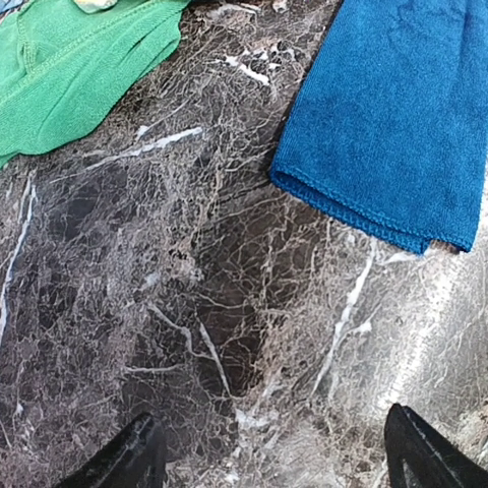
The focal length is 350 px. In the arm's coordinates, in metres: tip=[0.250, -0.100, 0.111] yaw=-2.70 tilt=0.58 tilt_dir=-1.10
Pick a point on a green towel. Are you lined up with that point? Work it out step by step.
Green towel: at (43, 80)
Going straight down, the gripper lands at: (279, 368)
Gap right in the picture ~ -0.146 m
Gap up in the picture ~ 0.174 m
Picture right, in the arm's axes = (cos(yaw), sin(yaw)) = (cos(-2.70), sin(-2.70)) = (-0.904, -0.427)
Picture up, in the arm's axes = (-sin(yaw), cos(yaw)) = (0.427, -0.904)
Move = gap right * picture right + gap up * picture up = -0.146 * (-0.904, -0.427) + 0.174 * (0.427, -0.904) = (0.206, -0.095) m
New position = tip + move = (0.250, -0.100) + (0.206, -0.095) = (0.456, -0.195) m
Length of the move = sqrt(0.206**2 + (-0.095)**2) = 0.227 m
Lined up (within 0.02 m)? 0.227 >= 0.02, so no
